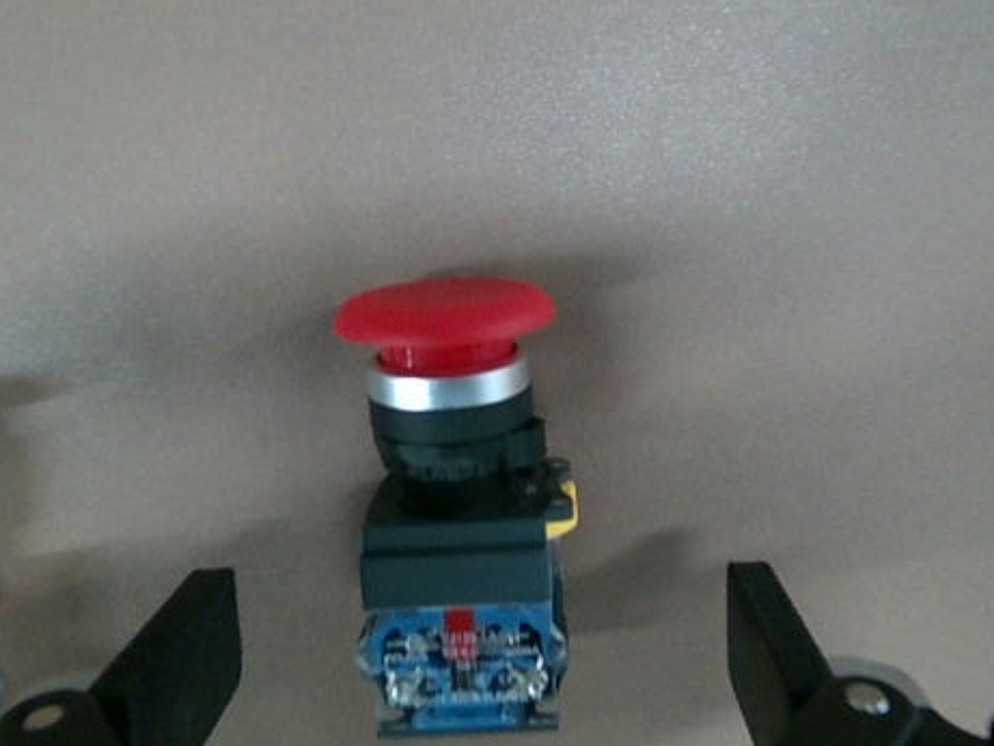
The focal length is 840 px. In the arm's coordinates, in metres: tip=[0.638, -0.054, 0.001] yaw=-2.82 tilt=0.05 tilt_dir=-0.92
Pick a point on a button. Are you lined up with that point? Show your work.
Button: pixel (453, 468)
Spot straight below the gripper: (482, 580)
Gap right in the picture ≈ -0.003 m
Gap up in the picture ≈ 0.028 m
Picture right, in the arm's axes = (cos(yaw), sin(yaw)) = (cos(-2.82), sin(-2.82)) = (-0.949, -0.316)
Picture up, in the arm's axes = (-sin(yaw), cos(yaw)) = (0.316, -0.949)
Move = gap right × picture right + gap up × picture up = -0.003 × (-0.949, -0.316) + 0.028 × (0.316, -0.949) = (0.012, -0.026) m
New position = tip + move = (0.638, -0.054) + (0.012, -0.026) = (0.650, -0.080) m
Length of the move = √(0.012² + (-0.026)²) = 0.029 m
Lined up (within 0.02 m)? 0.029 ≥ 0.02, so no
